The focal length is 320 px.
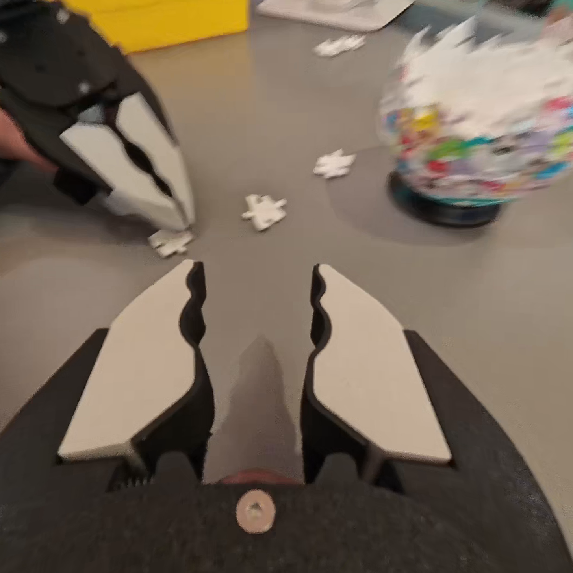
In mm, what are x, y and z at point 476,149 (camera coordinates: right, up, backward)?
(104, 76, -190)

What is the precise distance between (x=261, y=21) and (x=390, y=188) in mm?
443

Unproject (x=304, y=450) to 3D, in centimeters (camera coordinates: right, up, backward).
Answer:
(0.8, -8.4, -16.1)

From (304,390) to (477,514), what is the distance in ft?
0.119

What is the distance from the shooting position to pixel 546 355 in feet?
0.648

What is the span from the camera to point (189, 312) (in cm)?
9.5

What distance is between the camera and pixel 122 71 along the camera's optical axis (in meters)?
0.206

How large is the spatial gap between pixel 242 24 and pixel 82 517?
61.8 centimetres

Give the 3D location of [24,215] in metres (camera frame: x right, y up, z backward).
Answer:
(-0.227, 0.060, -0.254)

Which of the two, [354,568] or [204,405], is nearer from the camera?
[354,568]

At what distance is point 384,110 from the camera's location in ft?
0.760

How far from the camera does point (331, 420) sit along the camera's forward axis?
68 mm

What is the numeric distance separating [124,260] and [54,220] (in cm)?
8.4

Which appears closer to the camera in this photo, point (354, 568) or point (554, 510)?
point (354, 568)

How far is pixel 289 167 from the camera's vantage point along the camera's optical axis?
0.299 meters

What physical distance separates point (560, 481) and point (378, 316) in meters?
0.143

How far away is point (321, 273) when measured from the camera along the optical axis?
0.119 metres

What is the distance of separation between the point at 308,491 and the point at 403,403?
3.2cm

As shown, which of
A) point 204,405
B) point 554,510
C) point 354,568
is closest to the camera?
point 354,568

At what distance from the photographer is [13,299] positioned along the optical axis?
206mm

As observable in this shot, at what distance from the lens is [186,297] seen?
0.100 m

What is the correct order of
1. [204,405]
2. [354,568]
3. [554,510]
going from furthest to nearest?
[554,510], [204,405], [354,568]
